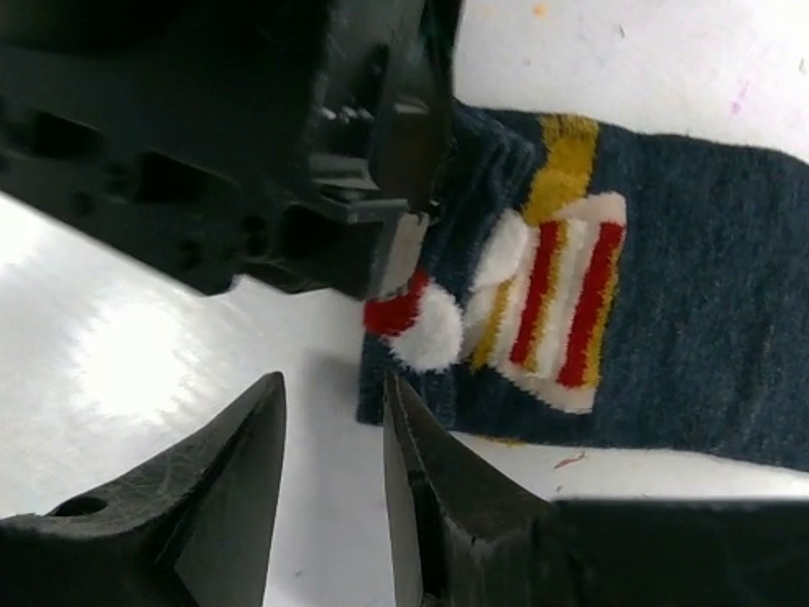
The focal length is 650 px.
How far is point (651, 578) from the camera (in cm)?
3.2
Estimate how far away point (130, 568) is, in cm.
5.4
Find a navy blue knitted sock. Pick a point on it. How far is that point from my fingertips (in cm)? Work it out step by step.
Where the fingertips would meet: at (332, 393), depth ~ 14.9 cm
Navy blue knitted sock: at (622, 290), depth ~ 15.7 cm
Forward = object depth - fingertip depth = 15.7 - 14.9 = 0.8 cm
Right of the fingertips ~ 7.0 cm
Down from the fingertips ~ -2.4 cm
Distance = sqrt(forward**2 + right**2 + down**2) = sqrt(0.8**2 + 7.0**2 + (-2.4)**2) = 7.4 cm
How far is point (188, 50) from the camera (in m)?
0.07
